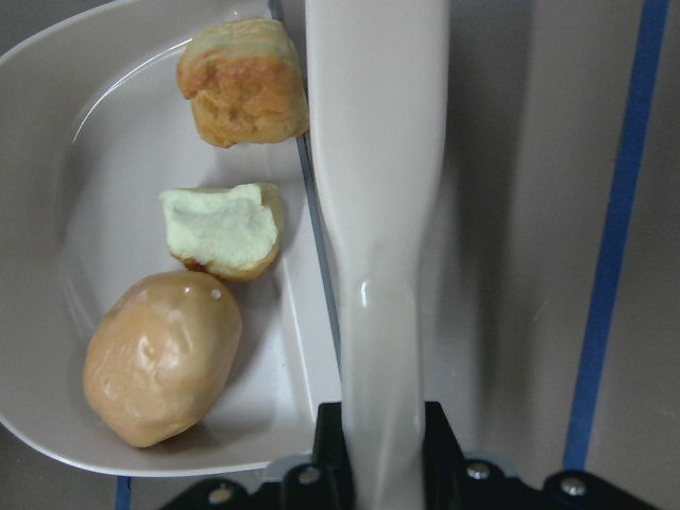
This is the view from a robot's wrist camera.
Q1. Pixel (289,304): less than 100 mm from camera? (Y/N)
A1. N

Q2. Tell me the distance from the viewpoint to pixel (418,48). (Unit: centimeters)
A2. 13.2 cm

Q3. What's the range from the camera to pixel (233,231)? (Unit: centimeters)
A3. 22.6 cm

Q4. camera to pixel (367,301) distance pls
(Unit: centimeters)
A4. 13.4 cm

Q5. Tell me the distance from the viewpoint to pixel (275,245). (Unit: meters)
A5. 0.229 m

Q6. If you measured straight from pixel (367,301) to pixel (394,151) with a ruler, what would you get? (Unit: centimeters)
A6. 4.1 cm

